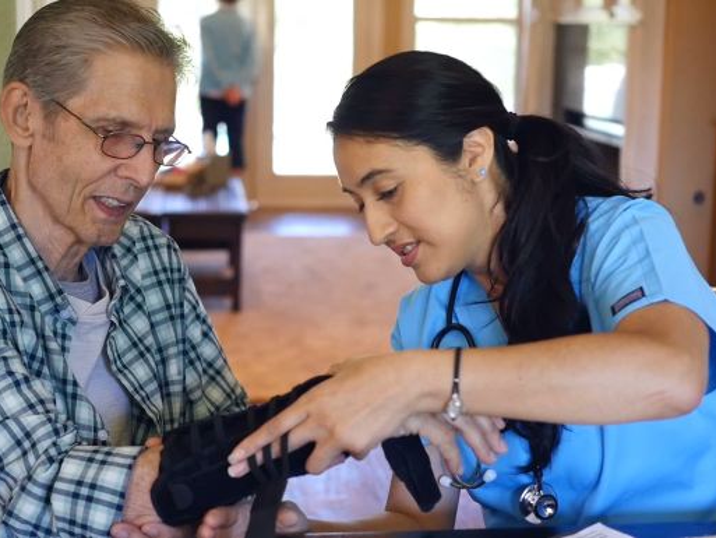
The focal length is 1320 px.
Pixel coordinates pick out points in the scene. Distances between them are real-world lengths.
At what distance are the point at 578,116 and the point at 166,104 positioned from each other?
20.0 ft

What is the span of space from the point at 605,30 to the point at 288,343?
2.73 metres

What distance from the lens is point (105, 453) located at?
149cm

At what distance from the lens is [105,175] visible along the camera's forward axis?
1.65m

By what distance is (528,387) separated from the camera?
1294 millimetres

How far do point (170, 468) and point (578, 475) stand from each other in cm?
51

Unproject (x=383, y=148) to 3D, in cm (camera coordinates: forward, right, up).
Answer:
(153, 3, 14)

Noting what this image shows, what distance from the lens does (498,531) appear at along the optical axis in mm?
1413

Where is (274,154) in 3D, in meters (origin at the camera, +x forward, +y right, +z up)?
(8.96, -0.57, 0.78)

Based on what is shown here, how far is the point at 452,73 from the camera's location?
61.1 inches

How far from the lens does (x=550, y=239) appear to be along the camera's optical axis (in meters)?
1.62

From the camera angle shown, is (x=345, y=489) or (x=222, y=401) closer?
(x=222, y=401)

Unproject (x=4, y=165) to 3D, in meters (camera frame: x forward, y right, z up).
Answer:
(3.13, -0.84, 0.24)

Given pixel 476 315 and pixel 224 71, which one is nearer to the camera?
pixel 476 315

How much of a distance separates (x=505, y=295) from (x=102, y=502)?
21.6 inches

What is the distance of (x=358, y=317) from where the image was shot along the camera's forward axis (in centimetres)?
575

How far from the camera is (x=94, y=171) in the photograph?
164 cm

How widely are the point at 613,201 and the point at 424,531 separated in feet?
1.58

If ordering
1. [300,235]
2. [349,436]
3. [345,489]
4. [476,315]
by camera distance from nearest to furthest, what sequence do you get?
[349,436], [476,315], [345,489], [300,235]

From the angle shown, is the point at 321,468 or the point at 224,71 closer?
the point at 321,468

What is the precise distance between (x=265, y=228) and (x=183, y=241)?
8.16 feet

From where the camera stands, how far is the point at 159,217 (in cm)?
552

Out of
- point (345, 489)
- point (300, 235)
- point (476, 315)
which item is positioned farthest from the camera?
point (300, 235)
